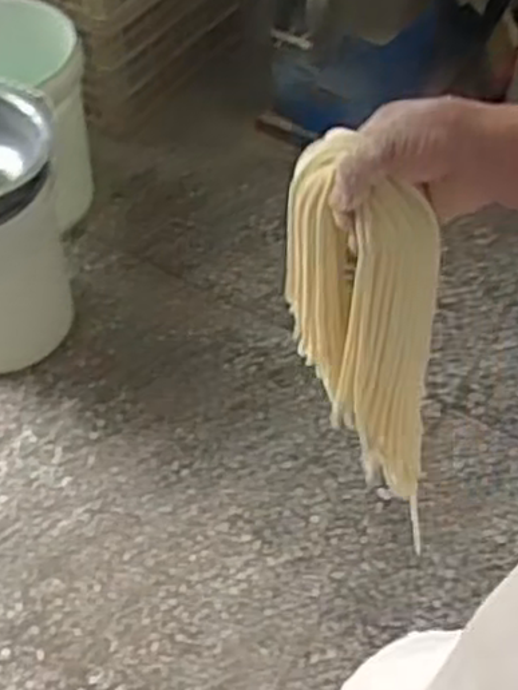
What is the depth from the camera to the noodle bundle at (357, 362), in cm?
67.4
